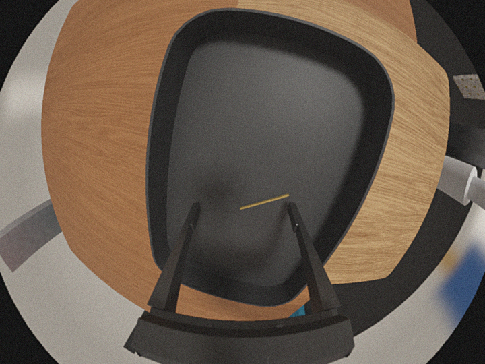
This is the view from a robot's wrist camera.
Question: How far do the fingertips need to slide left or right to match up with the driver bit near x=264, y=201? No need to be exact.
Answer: 2 centimeters right

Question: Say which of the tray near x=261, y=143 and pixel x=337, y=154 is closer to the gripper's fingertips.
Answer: The tray near x=261, y=143

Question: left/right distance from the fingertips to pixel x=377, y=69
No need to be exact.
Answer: 11 centimeters right

